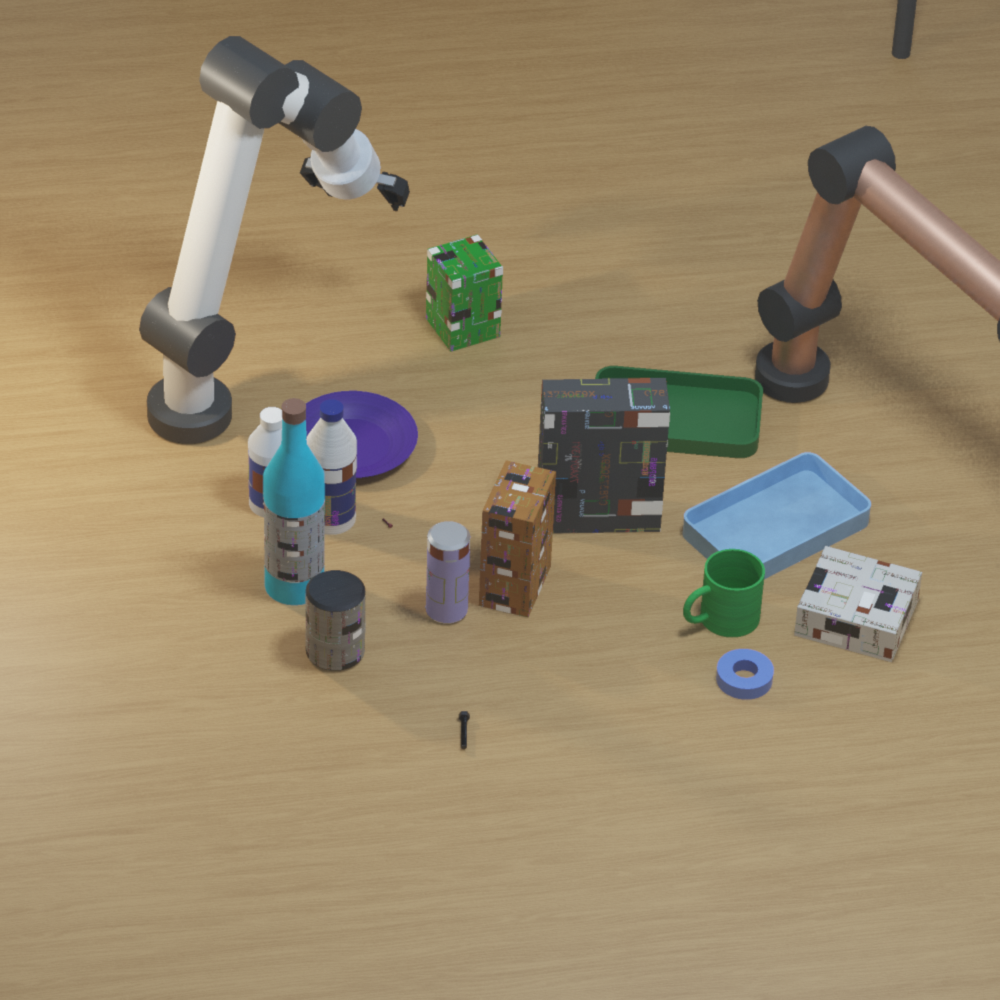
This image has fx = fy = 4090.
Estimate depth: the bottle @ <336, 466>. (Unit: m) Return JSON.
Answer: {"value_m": 5.18}
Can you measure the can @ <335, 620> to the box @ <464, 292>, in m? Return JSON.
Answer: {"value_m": 0.65}
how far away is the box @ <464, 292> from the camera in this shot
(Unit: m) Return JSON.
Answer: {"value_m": 5.48}
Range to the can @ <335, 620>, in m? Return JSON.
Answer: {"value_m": 5.02}
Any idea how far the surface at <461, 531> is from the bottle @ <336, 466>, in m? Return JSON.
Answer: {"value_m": 0.21}
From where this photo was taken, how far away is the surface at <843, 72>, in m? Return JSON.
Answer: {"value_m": 6.03}
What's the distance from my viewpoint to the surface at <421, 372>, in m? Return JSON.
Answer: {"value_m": 5.50}
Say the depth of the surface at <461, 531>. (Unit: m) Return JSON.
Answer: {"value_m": 5.08}
